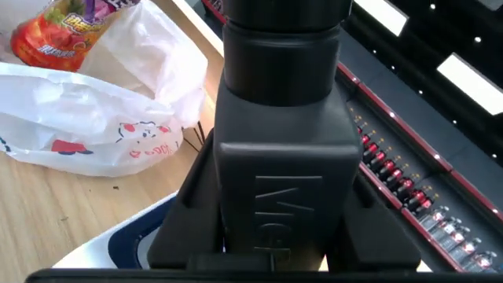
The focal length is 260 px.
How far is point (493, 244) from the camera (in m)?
2.007
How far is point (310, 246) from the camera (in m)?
0.082
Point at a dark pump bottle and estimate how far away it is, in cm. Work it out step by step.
Location: (287, 149)
Opposite edges: (214, 135), (358, 135)
Apparent span = 358 - 214 = 144 px
Actual span ≈ 3.5 cm
Distance from the camera = focal length * actual span / apparent span = 260 * 3.5 / 144 = 6.3 cm
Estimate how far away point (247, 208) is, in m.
0.070
